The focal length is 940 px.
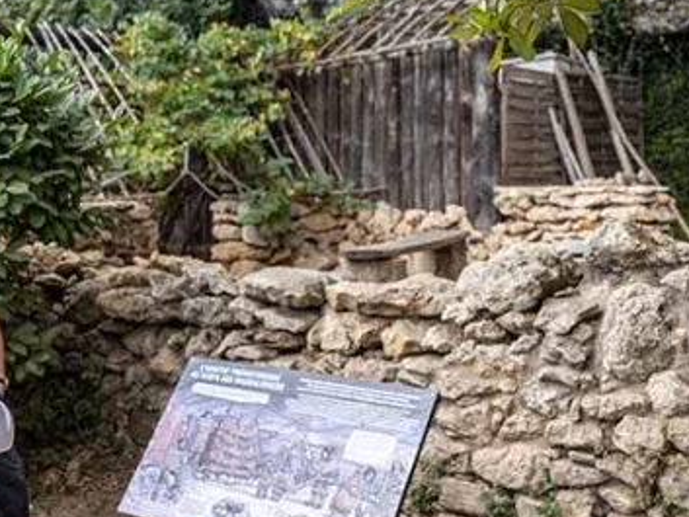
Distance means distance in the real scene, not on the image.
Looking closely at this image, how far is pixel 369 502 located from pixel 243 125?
690cm

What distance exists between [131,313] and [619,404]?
109 inches

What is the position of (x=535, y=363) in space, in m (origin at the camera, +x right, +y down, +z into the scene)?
(0.82, 0.45, 4.12)

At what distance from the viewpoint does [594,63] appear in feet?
34.8

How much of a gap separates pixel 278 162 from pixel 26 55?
5.05m

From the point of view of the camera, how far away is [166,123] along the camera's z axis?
29.7 ft

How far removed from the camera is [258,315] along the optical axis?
4.90 meters

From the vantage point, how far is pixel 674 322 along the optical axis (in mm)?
3830

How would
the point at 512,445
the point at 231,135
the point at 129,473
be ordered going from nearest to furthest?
the point at 512,445 < the point at 129,473 < the point at 231,135

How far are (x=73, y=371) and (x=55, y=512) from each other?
917 mm

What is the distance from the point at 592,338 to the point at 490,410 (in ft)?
1.77

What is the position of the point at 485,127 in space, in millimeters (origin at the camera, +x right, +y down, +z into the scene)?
(1425, -1335, 9581)

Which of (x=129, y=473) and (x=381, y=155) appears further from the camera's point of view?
(x=381, y=155)

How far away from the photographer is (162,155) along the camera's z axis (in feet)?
29.1

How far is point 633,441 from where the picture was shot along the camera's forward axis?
3.72 m

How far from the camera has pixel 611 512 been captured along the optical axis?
12.5ft

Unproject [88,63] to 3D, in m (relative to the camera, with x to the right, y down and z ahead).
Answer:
(-2.71, -2.07, 9.70)

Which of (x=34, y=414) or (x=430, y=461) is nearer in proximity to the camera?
(x=430, y=461)

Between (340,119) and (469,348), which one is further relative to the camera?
(340,119)

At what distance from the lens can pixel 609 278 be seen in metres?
4.13

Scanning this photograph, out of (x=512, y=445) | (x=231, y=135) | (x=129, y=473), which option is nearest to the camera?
(x=512, y=445)

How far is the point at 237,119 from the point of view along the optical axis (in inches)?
370

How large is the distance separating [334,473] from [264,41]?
7.79 meters
